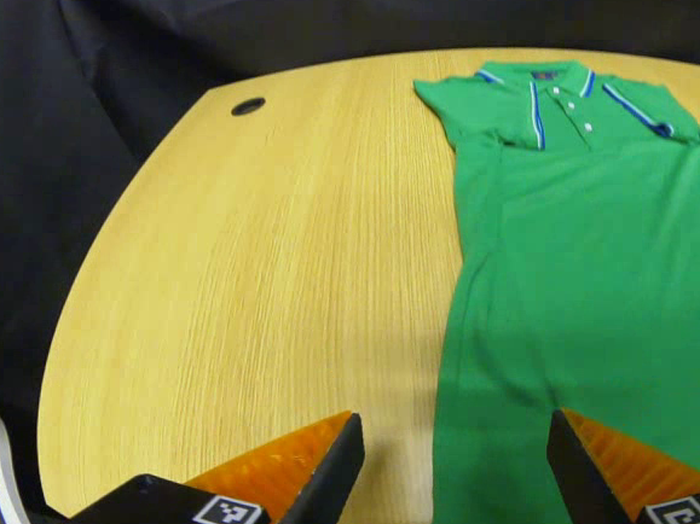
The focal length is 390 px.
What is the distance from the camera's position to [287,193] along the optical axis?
0.585 feet

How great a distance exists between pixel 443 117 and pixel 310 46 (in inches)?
6.67

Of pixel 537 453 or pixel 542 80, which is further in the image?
pixel 542 80

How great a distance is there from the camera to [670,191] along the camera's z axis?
0.410ft

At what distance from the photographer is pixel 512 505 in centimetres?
7.9

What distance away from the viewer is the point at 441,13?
242mm

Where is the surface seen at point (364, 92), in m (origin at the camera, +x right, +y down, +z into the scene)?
(0.003, -0.127, 0.236)

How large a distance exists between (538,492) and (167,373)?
5.24 inches

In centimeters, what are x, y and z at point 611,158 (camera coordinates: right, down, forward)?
(12.0, -5.8, 14.6)

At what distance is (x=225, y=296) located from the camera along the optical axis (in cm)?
14.7

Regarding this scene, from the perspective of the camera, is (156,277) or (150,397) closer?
(150,397)

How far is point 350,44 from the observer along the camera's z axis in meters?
0.274

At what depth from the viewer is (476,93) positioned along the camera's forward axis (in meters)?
0.206

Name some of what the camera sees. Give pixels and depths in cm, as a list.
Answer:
- wooden table (238, 286): 14.9 cm
- green polo shirt (637, 286): 10.4 cm

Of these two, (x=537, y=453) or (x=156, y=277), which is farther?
(x=156, y=277)

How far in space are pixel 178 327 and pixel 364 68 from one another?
9.58 inches

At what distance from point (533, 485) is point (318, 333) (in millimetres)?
85

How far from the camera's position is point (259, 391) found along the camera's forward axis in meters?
0.118
